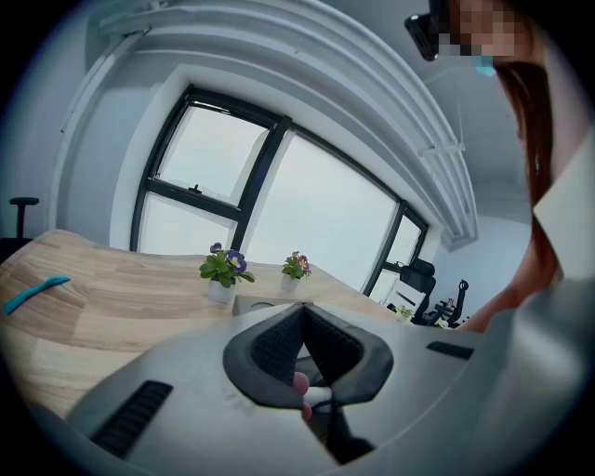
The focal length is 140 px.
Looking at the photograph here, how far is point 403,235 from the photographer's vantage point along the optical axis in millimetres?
1681

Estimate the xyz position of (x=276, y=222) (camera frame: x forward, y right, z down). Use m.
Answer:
(1.176, -0.190, -0.119)

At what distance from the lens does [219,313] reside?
0.28 metres

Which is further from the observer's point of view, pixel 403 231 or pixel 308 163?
pixel 403 231

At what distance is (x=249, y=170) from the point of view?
3.309ft

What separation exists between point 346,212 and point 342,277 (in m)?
0.73

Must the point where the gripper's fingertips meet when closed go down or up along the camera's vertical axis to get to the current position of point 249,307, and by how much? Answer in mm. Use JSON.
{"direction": "down", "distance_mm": 104}

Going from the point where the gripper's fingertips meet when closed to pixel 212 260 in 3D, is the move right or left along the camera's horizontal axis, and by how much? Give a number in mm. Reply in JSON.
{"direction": "left", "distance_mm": 199}

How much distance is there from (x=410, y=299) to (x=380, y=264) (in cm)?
69.6

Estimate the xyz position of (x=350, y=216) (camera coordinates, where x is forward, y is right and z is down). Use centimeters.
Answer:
(138.1, 53.3, -21.1)

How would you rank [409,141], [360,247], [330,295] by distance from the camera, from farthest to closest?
[360,247] > [409,141] > [330,295]

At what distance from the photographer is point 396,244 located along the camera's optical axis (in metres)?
1.66

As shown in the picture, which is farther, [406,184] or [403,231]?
[403,231]

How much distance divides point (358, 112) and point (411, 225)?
1654mm

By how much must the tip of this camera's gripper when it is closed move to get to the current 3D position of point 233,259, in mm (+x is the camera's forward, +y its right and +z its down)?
(197, -160, 1)

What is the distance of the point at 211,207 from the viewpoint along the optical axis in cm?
95.4

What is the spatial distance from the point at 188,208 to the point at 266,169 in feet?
2.25

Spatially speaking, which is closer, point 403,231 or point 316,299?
point 316,299

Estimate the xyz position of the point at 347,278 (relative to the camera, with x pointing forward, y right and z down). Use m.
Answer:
(1.559, 0.565, 0.490)

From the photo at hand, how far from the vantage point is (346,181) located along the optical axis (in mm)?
1280

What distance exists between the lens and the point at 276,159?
3.439ft

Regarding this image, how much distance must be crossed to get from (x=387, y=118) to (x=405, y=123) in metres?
0.14

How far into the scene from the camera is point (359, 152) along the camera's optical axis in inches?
41.49

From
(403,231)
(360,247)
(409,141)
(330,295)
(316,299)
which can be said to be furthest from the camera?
(403,231)

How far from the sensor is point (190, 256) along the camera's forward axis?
452 millimetres

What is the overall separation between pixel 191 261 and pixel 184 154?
98.4 cm

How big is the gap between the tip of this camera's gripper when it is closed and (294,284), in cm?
41.6
